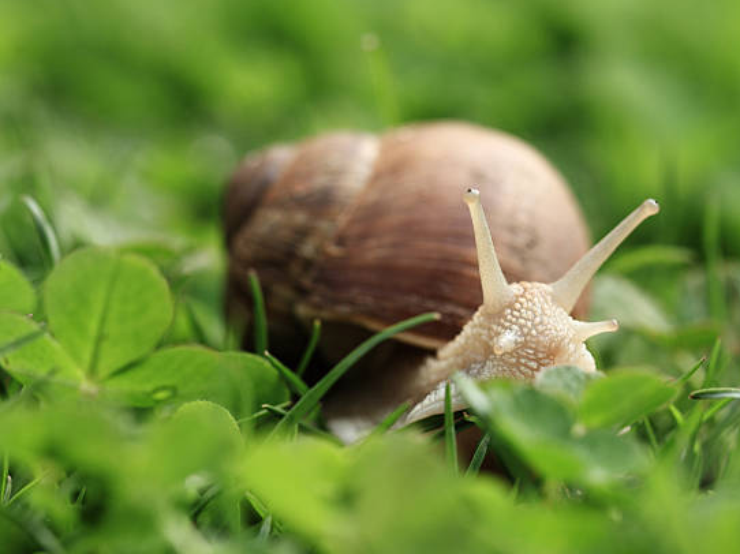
Which is nearer in depth, the brown shell @ column 395, row 225 or the blade of grass @ column 342, row 370?
a. the blade of grass
b. the brown shell

a

Which is nearer in depth, the point at column 25, row 182 or the point at column 197, row 378?
a. the point at column 25, row 182
b. the point at column 197, row 378

b

Which is nearer in depth, the point at column 572, row 377 or the point at column 295, row 262?
a. the point at column 295, row 262
b. the point at column 572, row 377

b

Length of the straight line joining the blade of grass @ column 342, row 370 and the brown shell @ column 395, row 225?
a. 50 mm
b. 33 mm

b

What's the straight distance from the point at column 295, row 262 over to the point at column 197, row 378?
a. 73 mm
b. 36 mm

b

